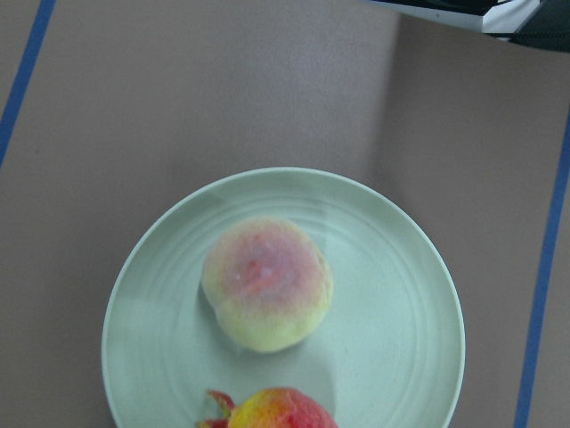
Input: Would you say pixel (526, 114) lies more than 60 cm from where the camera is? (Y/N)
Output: N
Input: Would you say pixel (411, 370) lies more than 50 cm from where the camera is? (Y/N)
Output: N
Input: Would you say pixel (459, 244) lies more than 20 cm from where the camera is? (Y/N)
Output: Y
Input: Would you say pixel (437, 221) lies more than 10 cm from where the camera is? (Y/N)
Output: Y
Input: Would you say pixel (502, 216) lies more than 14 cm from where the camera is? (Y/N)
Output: Y
